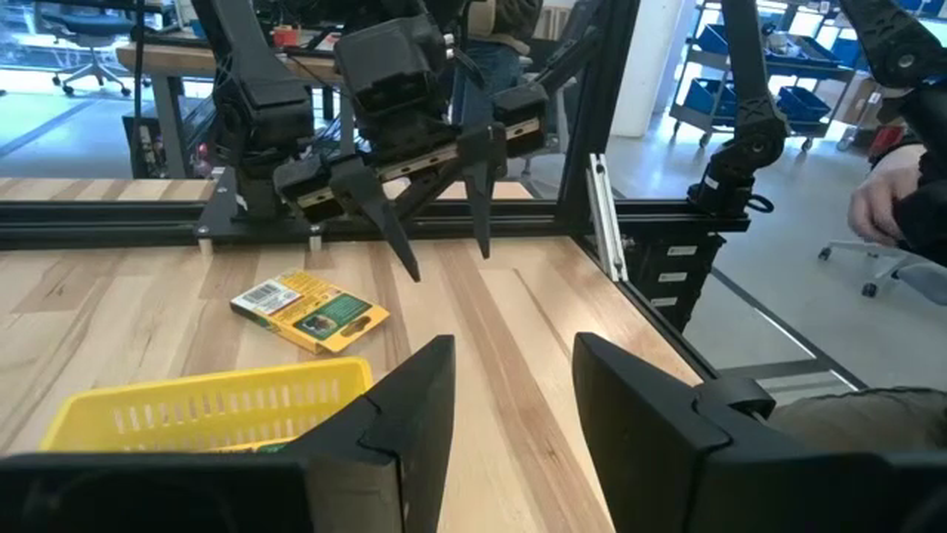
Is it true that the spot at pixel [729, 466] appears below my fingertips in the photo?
Yes.

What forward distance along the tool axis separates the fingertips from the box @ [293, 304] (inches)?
Approximately 11.0 in.

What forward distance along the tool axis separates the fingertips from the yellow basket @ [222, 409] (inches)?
Approximately 5.1 in.

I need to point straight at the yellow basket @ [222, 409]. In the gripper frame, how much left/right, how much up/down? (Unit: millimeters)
Left 155 mm / down 111 mm.

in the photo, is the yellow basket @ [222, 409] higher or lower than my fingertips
Lower.

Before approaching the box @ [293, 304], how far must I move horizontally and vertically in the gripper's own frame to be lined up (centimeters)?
Left 16.8 cm / down 11.1 cm.

